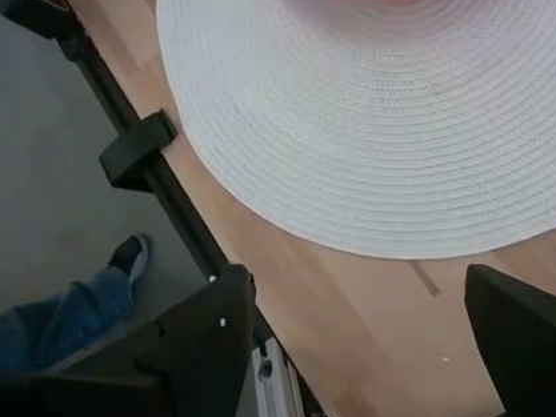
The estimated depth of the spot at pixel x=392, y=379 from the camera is 258 mm.
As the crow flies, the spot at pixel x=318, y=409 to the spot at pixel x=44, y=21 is 345 mm.
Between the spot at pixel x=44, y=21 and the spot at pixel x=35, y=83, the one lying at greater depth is the spot at pixel x=35, y=83.
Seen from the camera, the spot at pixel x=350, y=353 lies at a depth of 269 mm.
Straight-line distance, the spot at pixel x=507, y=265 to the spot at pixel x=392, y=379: 97 mm.
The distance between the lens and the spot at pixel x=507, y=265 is 238 mm.
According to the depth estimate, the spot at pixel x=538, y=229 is 232 mm from the camera.
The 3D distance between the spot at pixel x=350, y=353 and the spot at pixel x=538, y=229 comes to 134 mm.
